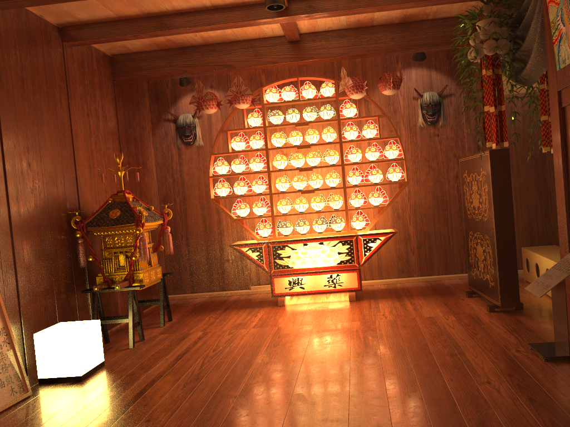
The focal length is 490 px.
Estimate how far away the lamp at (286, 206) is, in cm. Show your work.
Opposite edges: (279, 210), (290, 199)
True span ≈ 16.1 cm
Apparent span = √((290 − 279)² + (210 − 199)²) = 16 px
Distance from the camera = focal length × true span / apparent span = 490 × 16.1 / 16 = 493.1 cm
